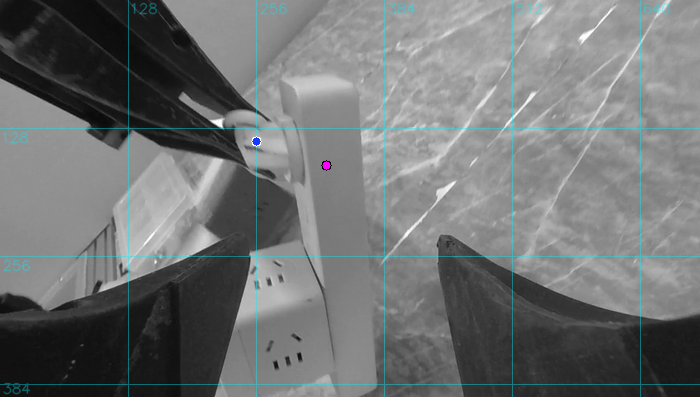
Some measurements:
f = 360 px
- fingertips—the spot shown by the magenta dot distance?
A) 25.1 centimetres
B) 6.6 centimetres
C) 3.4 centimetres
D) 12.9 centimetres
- C
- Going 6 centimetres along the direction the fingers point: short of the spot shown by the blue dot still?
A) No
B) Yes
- A
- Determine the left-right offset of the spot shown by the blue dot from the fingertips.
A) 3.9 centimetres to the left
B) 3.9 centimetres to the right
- A
